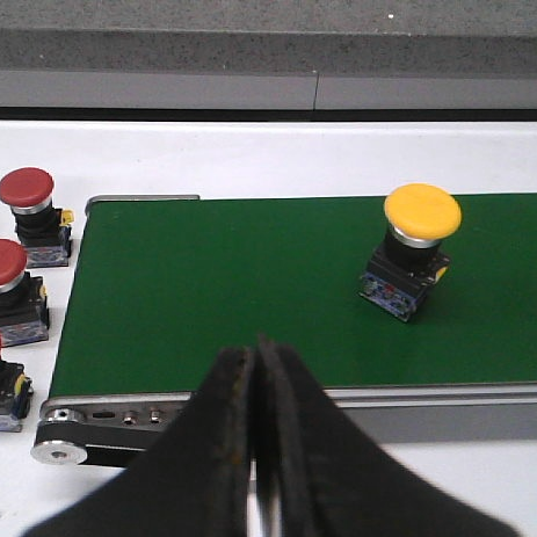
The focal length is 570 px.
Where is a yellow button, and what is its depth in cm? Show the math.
Pixel: (419, 209)
Endpoints: (385, 211), (459, 211)
Span in pixels = 459 - 385 = 74 px
Real span: about 3.7 cm
Distance from the camera = focal length * real span / span in pixels = 570 * 3.7 / 74 = 28.5 cm
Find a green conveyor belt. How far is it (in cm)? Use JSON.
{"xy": [182, 278], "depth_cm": 35.4}
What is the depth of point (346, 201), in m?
0.402
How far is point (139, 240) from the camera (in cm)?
37.6
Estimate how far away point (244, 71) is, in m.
0.535
